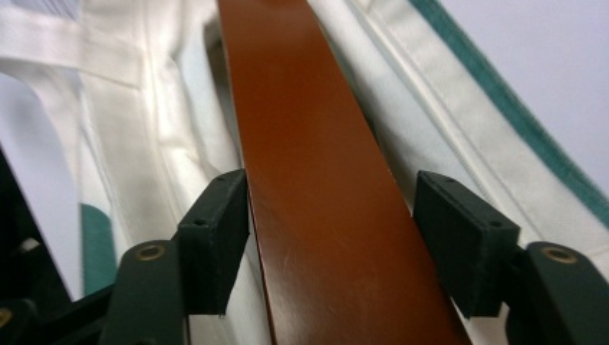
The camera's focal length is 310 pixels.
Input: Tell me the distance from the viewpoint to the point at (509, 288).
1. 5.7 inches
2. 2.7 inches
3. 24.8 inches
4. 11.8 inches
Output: 2
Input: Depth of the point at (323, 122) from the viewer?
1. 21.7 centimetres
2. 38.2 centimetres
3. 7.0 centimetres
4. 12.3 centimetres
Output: 4
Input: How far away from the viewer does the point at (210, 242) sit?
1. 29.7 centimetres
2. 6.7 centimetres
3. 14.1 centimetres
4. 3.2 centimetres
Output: 2
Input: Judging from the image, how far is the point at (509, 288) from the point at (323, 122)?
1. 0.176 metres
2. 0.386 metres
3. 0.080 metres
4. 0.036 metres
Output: 3
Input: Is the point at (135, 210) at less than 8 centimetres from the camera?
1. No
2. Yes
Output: 1
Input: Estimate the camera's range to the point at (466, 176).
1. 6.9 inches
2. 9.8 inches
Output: 1
